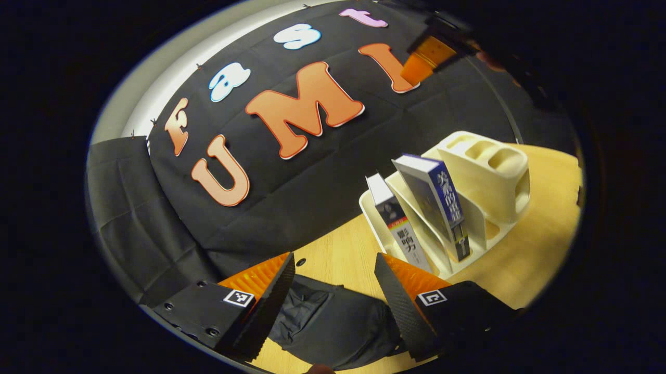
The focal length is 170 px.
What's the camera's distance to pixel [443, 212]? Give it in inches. about 8.3 inches
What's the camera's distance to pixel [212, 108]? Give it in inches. about 20.5 inches
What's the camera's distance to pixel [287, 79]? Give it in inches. about 19.2 inches
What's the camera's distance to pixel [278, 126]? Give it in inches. about 22.0 inches
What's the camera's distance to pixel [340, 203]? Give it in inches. about 27.6 inches
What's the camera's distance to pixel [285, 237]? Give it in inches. about 30.2 inches
